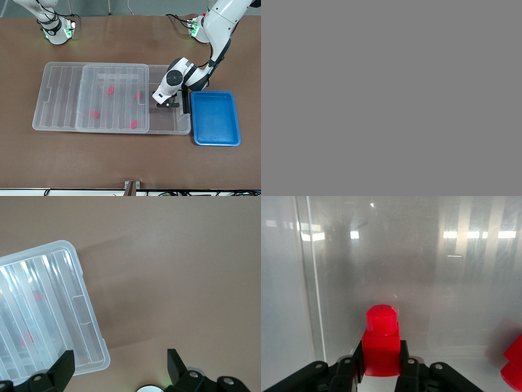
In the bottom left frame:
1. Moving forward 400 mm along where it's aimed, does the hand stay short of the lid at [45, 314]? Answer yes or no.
No
